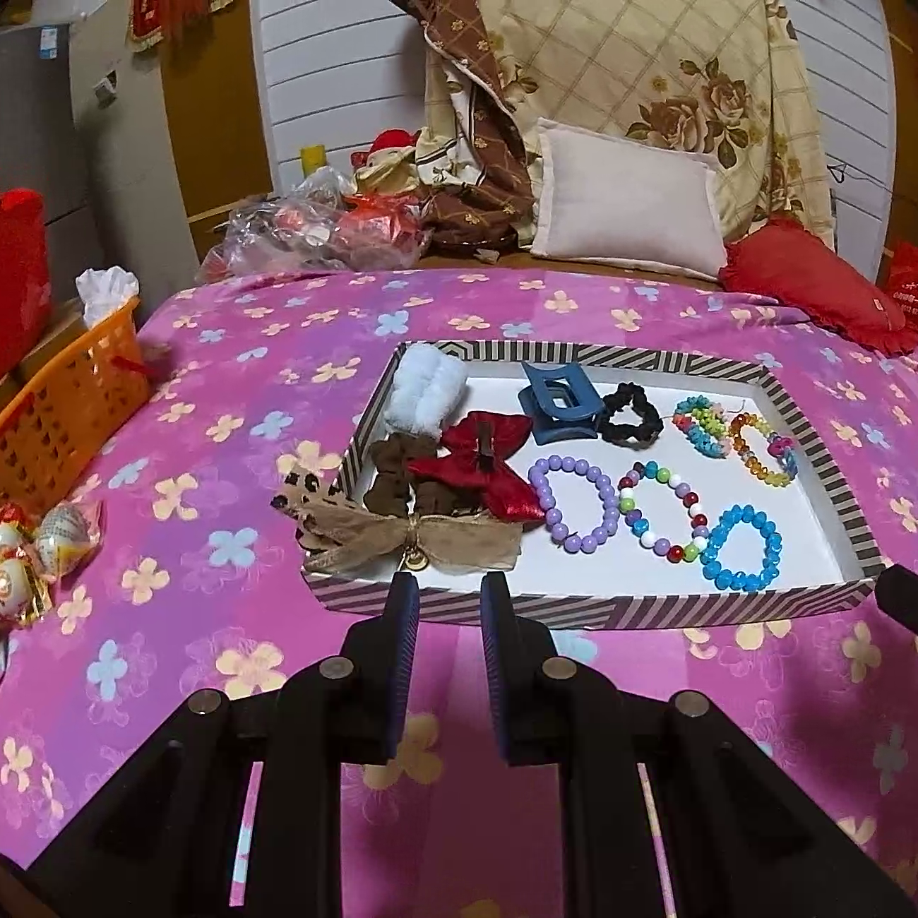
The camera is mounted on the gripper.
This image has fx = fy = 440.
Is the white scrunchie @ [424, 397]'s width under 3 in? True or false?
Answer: True
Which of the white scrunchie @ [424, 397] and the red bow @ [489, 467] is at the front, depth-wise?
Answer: red bow
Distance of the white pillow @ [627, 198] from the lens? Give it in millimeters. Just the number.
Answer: 684
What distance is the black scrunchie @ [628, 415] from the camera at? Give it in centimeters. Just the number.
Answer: 31.8
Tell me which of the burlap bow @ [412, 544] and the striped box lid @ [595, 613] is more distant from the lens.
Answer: burlap bow
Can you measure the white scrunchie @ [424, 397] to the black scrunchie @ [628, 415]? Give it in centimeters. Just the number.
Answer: 16.0
